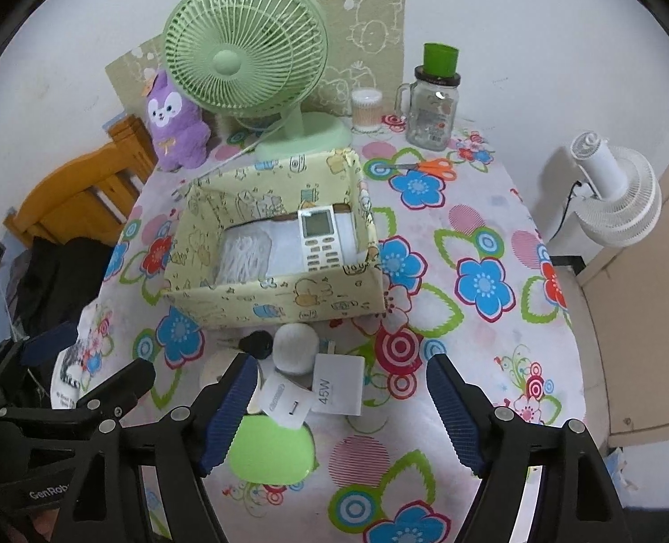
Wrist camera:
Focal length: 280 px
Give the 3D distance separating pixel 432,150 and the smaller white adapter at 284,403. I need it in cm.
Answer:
Straight line: 43.3 cm.
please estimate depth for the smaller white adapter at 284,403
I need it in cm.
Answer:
Roughly 20.9 cm.
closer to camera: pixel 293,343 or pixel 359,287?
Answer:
Pixel 359,287 is nearer the lens.
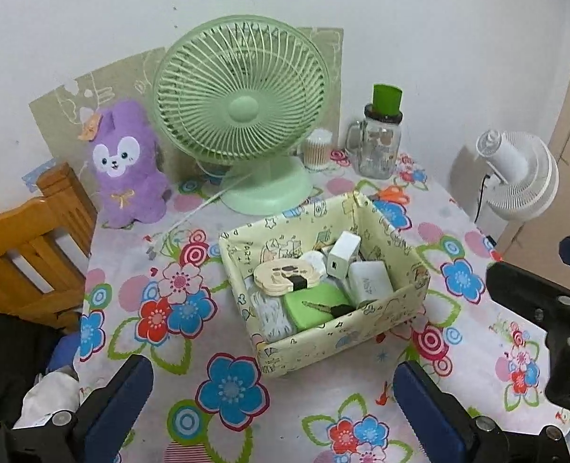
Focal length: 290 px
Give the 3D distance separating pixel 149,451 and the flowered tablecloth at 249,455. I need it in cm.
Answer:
Straight line: 11.9 cm.
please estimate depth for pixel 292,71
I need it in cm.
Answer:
Roughly 28.6 cm.
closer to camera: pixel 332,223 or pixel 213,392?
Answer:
Pixel 213,392 is nearer the lens.
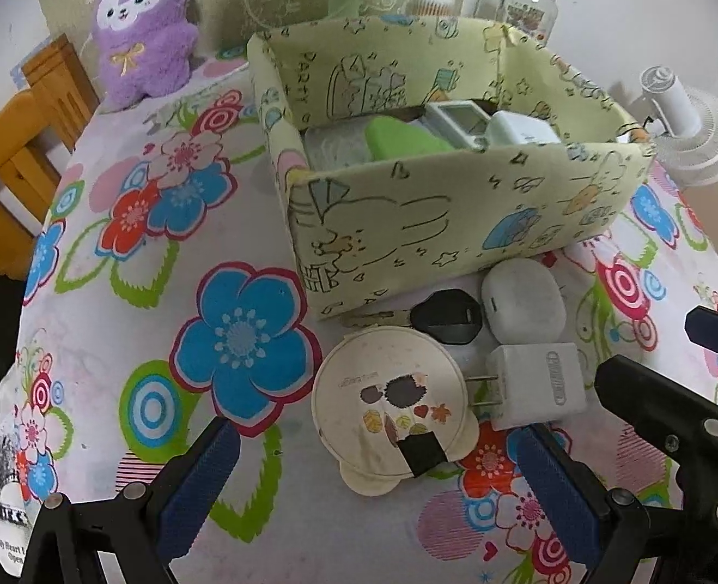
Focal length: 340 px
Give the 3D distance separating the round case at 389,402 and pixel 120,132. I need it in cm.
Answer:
Straight line: 38.1 cm.
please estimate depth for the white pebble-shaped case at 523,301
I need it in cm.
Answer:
Roughly 15.8 cm.
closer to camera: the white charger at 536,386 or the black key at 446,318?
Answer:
The white charger is nearer the lens.
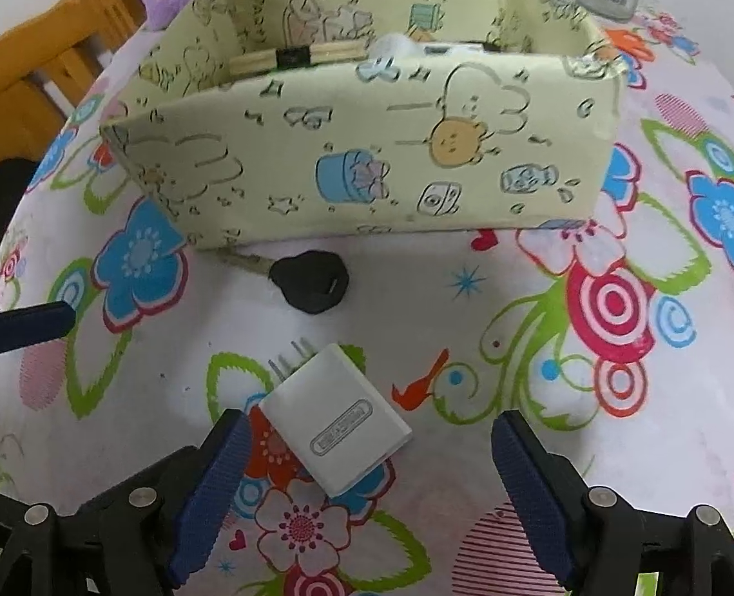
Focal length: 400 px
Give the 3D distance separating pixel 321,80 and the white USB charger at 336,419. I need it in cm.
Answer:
Straight line: 11.2 cm.
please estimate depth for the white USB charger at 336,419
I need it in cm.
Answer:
Roughly 13.5 cm.
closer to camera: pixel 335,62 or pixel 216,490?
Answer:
Pixel 216,490 is nearer the lens.
